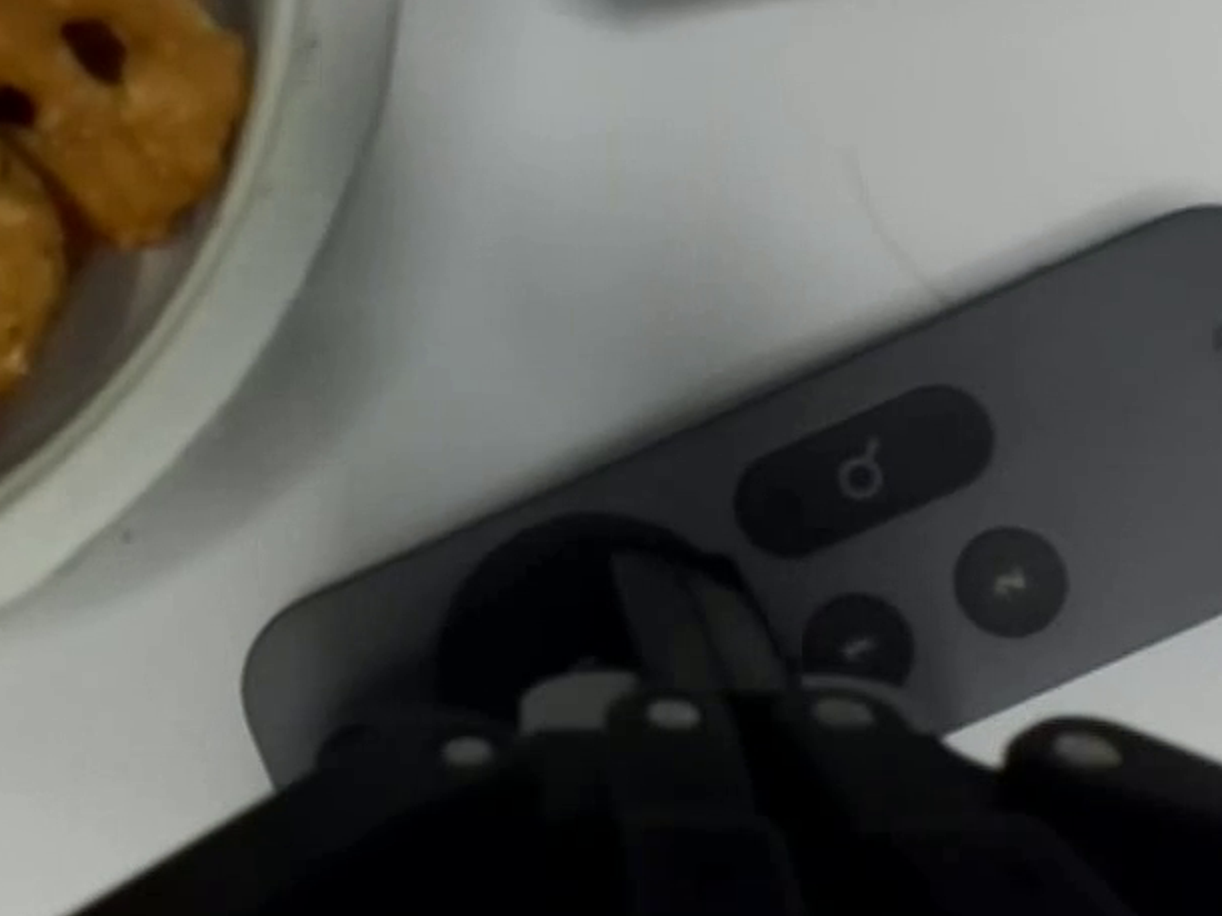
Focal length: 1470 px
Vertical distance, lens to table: 187 mm.
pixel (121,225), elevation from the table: 20 mm.
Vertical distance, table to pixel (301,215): 57 mm.
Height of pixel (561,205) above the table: 0 mm.
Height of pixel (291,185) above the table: 57 mm.
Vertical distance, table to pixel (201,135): 31 mm.
